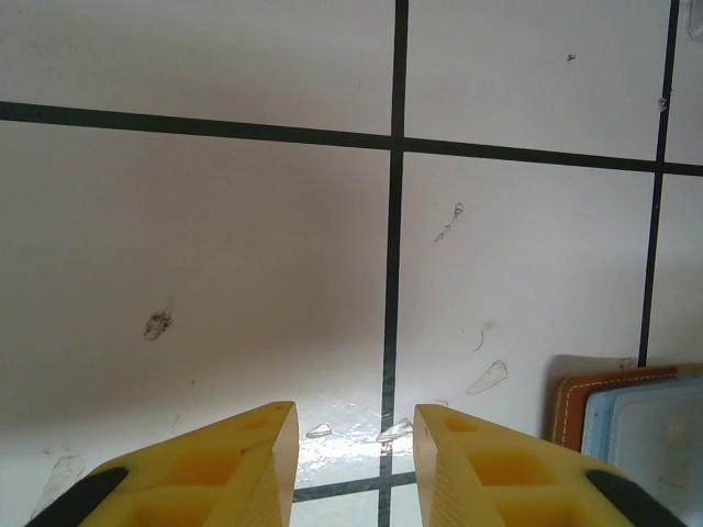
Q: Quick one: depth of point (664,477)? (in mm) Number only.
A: 151
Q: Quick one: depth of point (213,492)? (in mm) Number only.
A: 58
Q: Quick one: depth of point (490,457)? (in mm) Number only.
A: 70
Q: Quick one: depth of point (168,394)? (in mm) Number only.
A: 110
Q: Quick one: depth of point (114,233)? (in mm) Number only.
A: 103
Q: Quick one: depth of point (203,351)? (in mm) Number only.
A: 112
